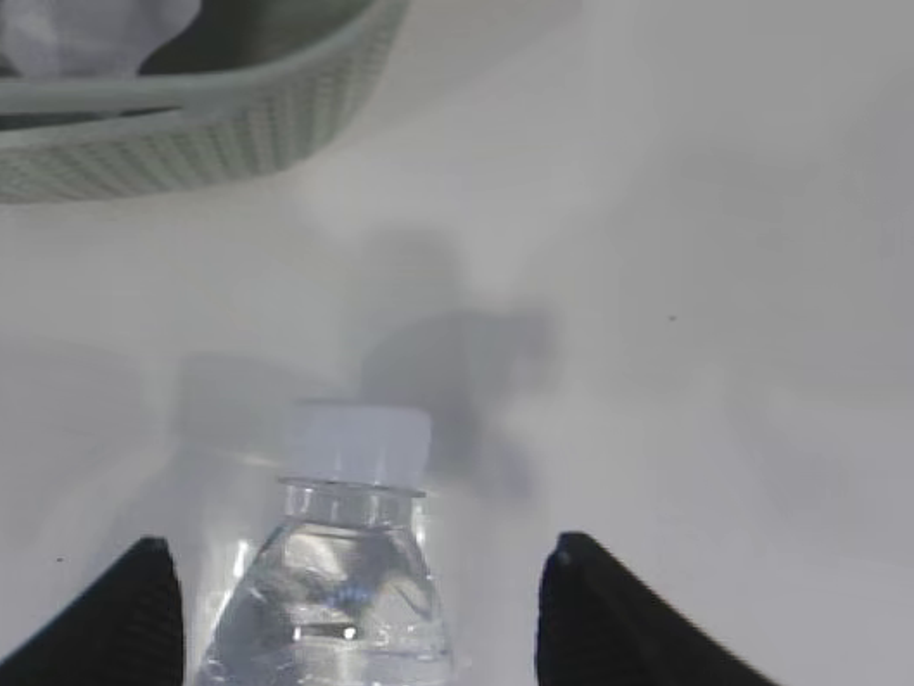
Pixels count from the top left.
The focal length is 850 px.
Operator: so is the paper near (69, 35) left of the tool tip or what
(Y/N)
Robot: Y
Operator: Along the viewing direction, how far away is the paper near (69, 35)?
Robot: 183 millimetres, roughly.
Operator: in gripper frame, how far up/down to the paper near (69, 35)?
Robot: Move 65 millimetres up.
